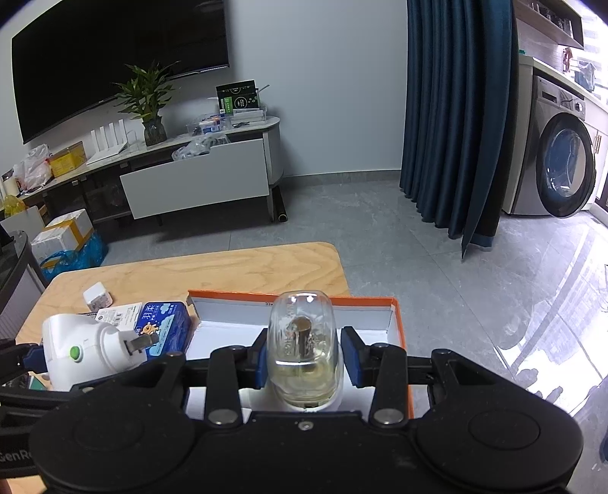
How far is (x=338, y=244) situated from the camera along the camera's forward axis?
113.7 cm

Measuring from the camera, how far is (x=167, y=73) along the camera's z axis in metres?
0.972

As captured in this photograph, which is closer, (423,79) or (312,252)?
(312,252)

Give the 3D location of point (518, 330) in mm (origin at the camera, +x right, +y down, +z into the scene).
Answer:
(699, 210, 723)

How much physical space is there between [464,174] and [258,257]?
0.918 metres

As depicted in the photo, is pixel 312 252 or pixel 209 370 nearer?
pixel 209 370

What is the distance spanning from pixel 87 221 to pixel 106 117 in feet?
1.917

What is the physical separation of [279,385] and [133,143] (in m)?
1.574

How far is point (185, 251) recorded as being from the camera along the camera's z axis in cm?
116.1

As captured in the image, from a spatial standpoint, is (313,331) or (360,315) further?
(360,315)

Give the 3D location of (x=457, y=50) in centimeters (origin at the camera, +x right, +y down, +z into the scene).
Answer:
(56.9, -81.2, 71.2)

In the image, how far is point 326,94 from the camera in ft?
4.151

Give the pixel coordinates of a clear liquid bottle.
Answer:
[302,338]

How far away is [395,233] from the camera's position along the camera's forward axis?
3.876 ft

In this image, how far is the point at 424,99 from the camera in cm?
104.1

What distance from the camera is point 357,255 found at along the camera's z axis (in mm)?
1075

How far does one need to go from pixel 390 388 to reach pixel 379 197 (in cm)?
151.2

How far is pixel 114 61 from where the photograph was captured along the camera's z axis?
2.861 ft
